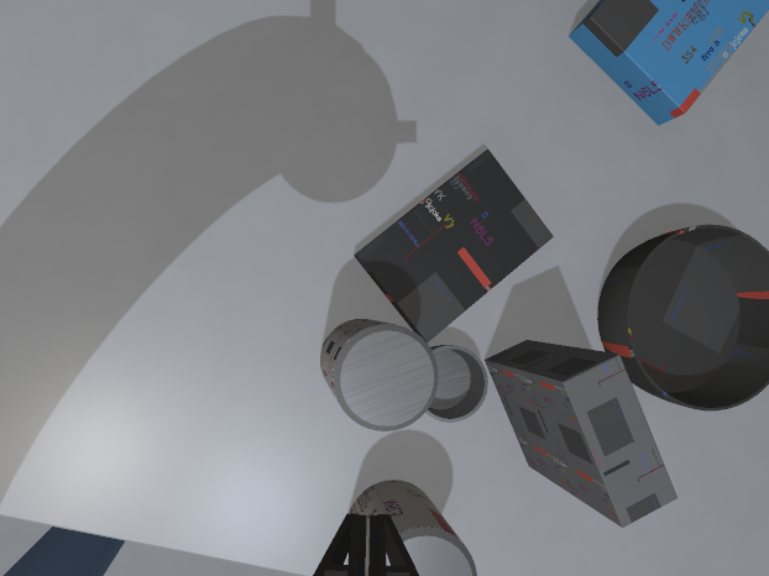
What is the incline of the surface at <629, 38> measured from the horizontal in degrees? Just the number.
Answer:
0
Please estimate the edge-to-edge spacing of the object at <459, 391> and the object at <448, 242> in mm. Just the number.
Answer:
5
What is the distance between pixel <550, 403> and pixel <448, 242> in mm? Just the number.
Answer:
151
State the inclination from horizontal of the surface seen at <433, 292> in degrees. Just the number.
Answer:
0
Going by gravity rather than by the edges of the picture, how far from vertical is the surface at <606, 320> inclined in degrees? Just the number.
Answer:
8
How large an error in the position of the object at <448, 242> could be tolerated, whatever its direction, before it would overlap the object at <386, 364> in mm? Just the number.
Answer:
15
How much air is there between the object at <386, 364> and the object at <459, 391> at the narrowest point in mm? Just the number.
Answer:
6
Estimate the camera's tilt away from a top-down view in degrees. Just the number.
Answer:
10
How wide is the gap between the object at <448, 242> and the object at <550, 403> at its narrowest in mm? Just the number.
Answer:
46
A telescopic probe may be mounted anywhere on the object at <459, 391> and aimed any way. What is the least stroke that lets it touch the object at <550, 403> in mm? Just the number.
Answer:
11
